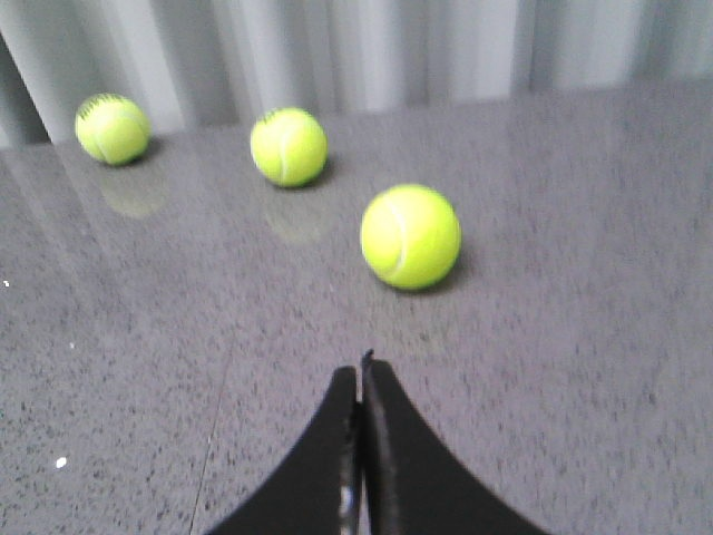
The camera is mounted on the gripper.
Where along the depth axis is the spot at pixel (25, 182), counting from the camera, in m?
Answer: Depth: 0.581 meters.
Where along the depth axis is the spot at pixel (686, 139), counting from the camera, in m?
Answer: Depth: 0.527 meters.
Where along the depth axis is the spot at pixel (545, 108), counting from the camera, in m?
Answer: Depth: 0.620 meters.
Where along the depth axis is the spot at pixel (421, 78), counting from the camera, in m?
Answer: Depth: 0.652 meters.
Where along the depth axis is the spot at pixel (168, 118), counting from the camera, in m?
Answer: Depth: 0.655 meters.
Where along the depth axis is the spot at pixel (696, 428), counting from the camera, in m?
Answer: Depth: 0.273 meters.
